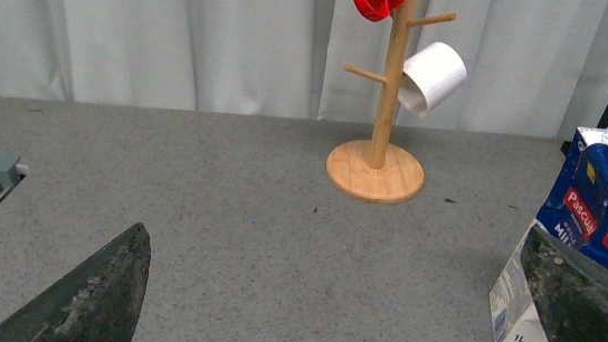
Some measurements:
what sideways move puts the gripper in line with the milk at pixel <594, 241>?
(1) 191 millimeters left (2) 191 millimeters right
2
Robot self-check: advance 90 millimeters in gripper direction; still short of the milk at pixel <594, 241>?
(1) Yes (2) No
1
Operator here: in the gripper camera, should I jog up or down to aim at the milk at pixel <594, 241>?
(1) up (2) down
2
